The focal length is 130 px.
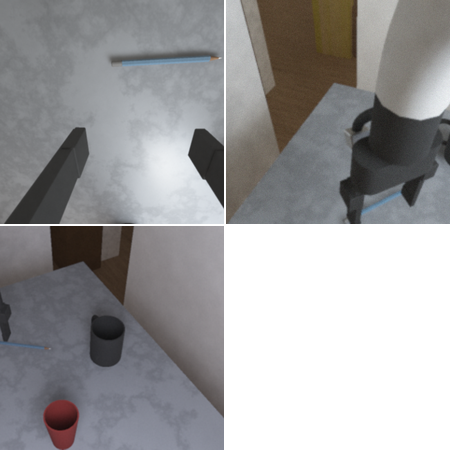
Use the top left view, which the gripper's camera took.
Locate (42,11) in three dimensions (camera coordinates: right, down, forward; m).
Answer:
(-0.087, -0.129, 0.172)

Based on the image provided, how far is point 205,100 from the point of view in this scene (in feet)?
0.58

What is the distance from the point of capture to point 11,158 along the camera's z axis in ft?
0.88

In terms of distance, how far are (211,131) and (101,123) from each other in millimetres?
184

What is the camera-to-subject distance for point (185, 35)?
155 millimetres

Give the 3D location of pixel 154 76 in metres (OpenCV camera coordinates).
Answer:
(0.062, -0.052, 0.177)

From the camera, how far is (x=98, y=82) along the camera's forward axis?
0.632ft

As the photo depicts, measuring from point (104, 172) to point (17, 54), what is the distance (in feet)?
0.79

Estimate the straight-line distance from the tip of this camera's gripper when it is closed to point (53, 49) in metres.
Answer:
0.18

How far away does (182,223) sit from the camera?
277mm

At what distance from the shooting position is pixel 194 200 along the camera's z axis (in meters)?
0.25

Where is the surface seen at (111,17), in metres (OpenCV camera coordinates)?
(0.001, -0.121, 0.162)

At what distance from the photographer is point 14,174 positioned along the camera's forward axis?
11.12 inches

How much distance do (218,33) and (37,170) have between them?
0.38 m

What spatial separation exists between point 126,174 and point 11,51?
27.5 centimetres

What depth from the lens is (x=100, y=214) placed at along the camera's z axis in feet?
0.97

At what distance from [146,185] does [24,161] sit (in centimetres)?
24.7

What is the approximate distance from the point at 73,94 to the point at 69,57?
0.05m

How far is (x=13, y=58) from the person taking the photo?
0.652 feet
